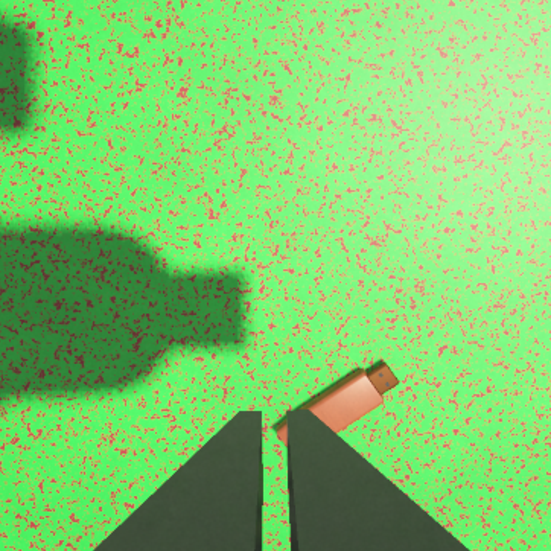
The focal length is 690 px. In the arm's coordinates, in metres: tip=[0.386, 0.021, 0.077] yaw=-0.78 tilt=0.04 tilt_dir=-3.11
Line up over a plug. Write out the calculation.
Plug: pixel (349, 399)
Going straight down, the gripper lands at: (281, 296)
Error right in the image ≈ 0.020 m
Error up in the image ≈ -0.032 m
Image right, in the arm's axes = (cos(yaw), sin(yaw)) = (cos(-0.78), sin(-0.78)) = (0.711, -0.703)
Image up, in the arm's axes = (-sin(yaw), cos(yaw)) = (0.703, 0.711)
Move = error right × image right + error up × image up = 0.020 × (0.711, -0.703) + (-0.032) × (0.703, 0.711) = (-0.008, -0.037) m
Target = tip + move = (0.386, 0.021) + (-0.008, -0.037) = (0.378, -0.016) m
Distance to move = √((-0.008)² + (-0.037)²) = 0.038 m
Lined up already (within 0.02 m)? 0.038 ≥ 0.02, so no
